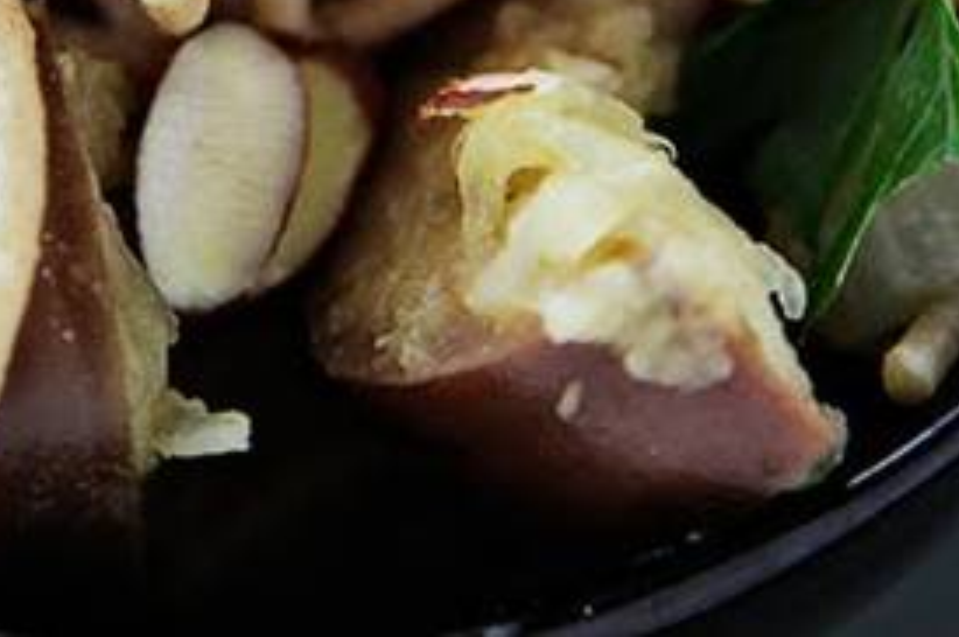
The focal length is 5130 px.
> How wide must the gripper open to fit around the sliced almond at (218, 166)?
0.009 metres
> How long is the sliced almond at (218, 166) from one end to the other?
0.016 metres
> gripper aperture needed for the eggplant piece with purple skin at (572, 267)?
0.028 metres
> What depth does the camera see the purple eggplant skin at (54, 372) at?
0.264 metres
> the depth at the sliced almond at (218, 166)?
0.276 metres
